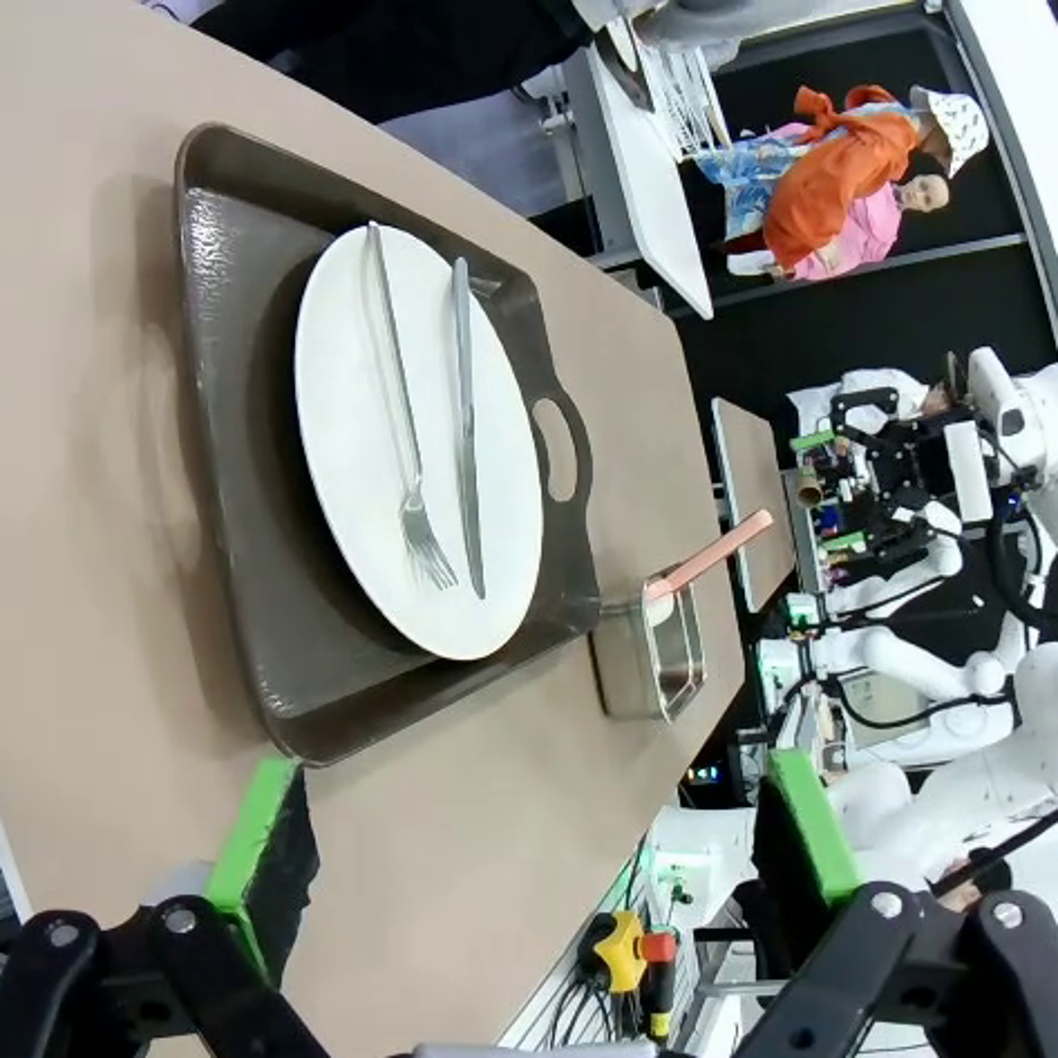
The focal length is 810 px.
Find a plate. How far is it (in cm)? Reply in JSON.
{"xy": [336, 448], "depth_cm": 38.2}
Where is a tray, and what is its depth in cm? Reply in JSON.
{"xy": [224, 336], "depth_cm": 34.1}
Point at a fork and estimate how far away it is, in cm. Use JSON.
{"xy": [421, 529], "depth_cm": 44.6}
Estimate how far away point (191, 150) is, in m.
0.302
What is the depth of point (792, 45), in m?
3.654
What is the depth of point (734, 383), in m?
4.356
